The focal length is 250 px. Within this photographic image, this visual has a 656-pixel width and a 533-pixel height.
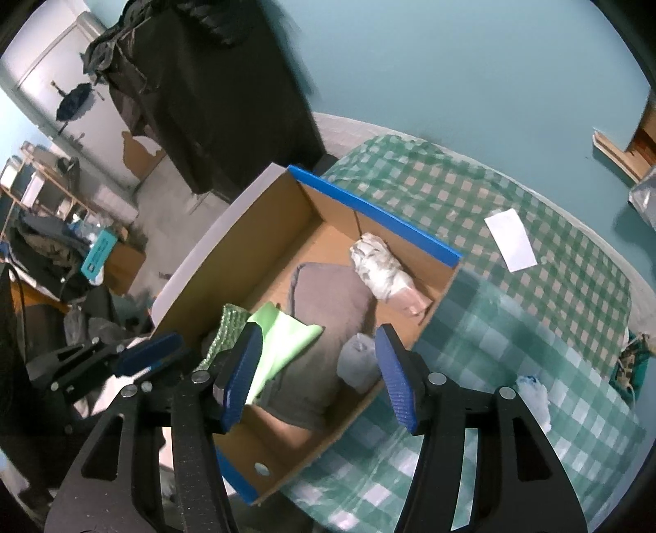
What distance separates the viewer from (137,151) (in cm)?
196.0

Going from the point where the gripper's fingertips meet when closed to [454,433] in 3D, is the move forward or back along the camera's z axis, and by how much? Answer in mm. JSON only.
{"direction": "back", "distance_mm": 79}

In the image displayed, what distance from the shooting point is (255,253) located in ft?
1.100

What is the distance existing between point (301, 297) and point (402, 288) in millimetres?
125

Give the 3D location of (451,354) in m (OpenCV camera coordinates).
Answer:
(0.162, 0.107, 0.262)

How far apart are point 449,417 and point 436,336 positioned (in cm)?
24.8

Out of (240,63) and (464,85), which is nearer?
(464,85)

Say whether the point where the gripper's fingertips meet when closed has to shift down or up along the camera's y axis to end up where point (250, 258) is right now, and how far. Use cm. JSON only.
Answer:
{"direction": "up", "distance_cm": 4.5}

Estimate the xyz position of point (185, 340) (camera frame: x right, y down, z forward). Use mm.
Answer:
(-185, 105, 309)

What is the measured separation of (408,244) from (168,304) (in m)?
0.417

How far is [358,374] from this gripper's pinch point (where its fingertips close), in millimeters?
128

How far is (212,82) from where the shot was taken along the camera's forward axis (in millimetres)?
583

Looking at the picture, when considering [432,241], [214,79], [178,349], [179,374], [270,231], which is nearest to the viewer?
[179,374]

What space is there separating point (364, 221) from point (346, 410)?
22.4 centimetres

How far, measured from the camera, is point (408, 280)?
262 millimetres

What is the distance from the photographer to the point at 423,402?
0.221 feet

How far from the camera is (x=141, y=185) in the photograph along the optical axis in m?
2.116

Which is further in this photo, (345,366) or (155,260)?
(155,260)

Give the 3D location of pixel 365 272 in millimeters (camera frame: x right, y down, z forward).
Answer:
(54, 8, 282)

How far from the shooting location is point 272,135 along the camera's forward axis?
2.918 feet

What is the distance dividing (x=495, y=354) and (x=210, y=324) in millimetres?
388

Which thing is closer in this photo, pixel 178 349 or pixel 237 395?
pixel 237 395

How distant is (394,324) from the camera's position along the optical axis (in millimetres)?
296

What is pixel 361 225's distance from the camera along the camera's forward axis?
29.8 centimetres

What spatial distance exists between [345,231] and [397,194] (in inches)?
19.16

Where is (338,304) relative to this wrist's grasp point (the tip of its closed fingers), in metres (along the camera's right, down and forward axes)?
(0.023, 0.010, 0.163)

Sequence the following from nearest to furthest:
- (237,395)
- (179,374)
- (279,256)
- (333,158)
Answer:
(237,395)
(179,374)
(279,256)
(333,158)
